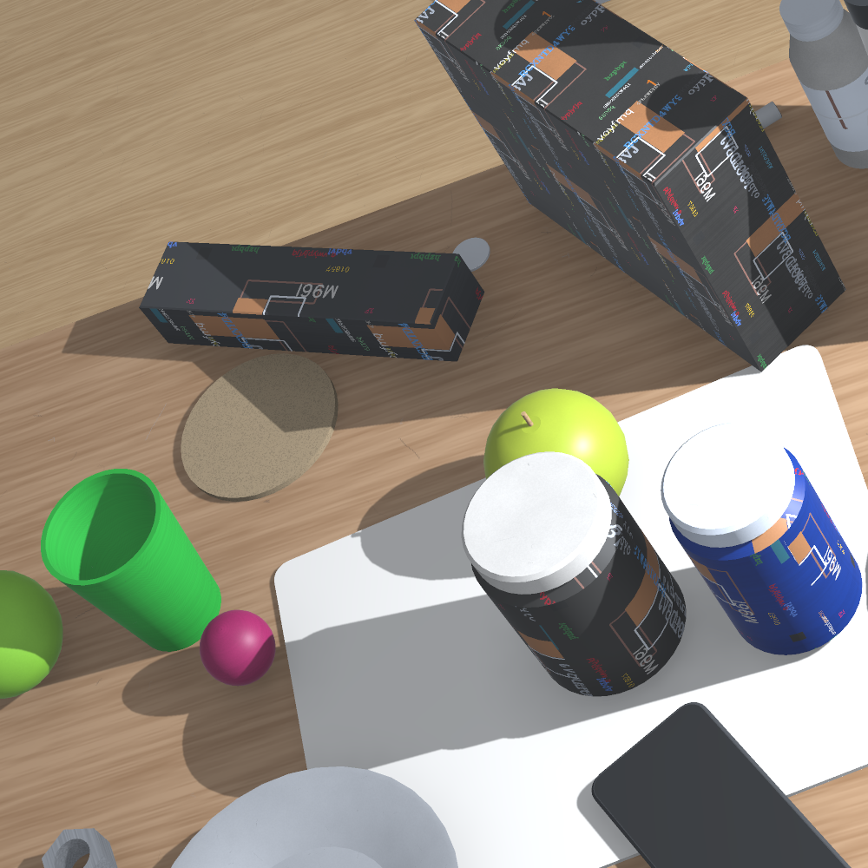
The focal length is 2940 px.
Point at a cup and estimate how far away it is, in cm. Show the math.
Position in the image: (153, 581)
Edge pixels: (62, 498), (218, 615)
Size in pixels = √((218 - 62)² + (615 - 498)²) = 195 px
Actual size ≈ 10.6 cm
Depth = focal length · actual size / size in pixels = 2940 · 10.6 / 195 = 159.8 cm
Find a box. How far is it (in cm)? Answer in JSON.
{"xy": [641, 162], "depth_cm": 141.4}
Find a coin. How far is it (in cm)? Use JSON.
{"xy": [473, 253], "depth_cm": 165.4}
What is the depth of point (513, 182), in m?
1.674
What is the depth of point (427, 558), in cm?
154.5
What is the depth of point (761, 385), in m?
1.518
